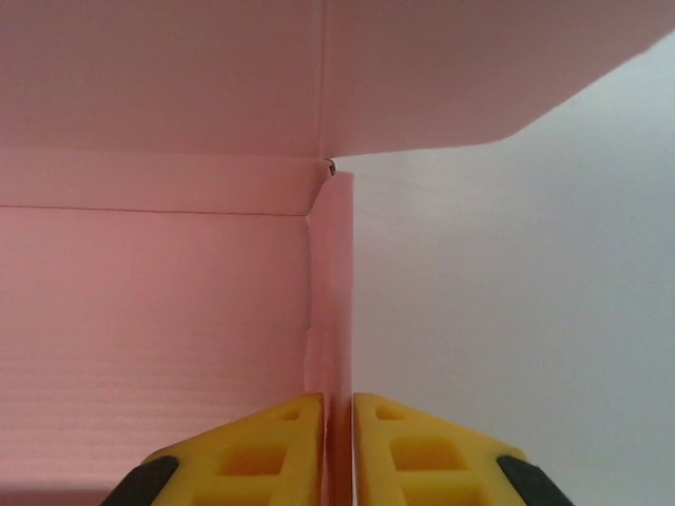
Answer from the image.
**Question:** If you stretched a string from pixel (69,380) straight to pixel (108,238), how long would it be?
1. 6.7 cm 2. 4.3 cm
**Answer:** 2

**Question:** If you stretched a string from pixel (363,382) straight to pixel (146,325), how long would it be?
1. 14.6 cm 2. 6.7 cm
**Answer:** 2

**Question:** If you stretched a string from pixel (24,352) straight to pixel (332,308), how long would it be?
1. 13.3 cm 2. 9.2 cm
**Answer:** 2

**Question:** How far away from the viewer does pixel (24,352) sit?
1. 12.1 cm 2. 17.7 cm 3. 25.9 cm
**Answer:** 1

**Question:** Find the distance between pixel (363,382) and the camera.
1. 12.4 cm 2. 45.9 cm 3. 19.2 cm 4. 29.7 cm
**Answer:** 1

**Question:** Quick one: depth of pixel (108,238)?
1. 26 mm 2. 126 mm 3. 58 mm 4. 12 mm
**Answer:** 2

